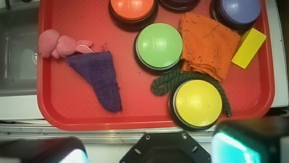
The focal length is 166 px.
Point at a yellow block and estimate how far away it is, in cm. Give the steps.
Position in the image: (249, 48)
Opposite edges: (236, 64), (258, 31)
Size in pixels = √((258 - 236)² + (64 - 31)²) = 40 px
Real size ≈ 7.2 cm
Depth = focal length × real size / size in pixels = 166 × 7.2 / 40 = 29.9 cm
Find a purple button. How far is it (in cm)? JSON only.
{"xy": [240, 5], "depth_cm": 27.7}
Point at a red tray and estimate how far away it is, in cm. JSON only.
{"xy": [60, 111], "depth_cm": 28.6}
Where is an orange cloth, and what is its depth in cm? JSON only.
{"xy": [206, 50], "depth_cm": 27.2}
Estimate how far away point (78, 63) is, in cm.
27.4
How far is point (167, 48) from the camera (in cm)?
26.2
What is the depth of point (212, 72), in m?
0.28
